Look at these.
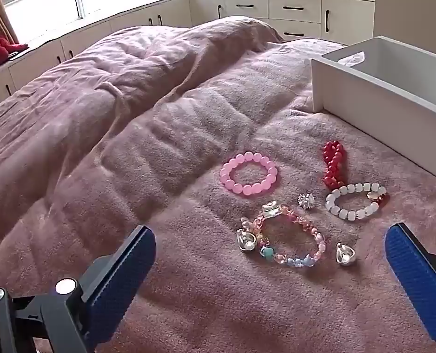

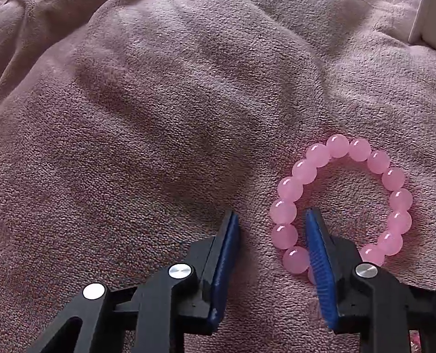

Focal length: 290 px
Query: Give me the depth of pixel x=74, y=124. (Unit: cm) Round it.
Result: 13 cm.
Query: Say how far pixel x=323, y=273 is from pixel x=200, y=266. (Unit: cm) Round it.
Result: 4 cm.
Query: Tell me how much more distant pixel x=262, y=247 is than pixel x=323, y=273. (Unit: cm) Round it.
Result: 3 cm.
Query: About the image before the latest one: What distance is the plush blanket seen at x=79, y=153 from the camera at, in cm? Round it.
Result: 42 cm.
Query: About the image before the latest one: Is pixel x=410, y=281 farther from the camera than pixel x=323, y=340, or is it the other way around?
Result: Pixel x=323, y=340.
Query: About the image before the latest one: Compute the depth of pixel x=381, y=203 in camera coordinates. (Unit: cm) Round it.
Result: 29 cm.
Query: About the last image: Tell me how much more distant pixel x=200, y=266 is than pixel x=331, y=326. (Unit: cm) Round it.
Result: 2 cm.
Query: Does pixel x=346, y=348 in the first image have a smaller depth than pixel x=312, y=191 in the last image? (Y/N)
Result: N.
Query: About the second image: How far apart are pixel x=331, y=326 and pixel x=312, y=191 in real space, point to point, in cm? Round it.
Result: 7 cm.
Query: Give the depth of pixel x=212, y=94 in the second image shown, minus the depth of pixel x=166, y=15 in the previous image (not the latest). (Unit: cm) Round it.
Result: -168 cm.
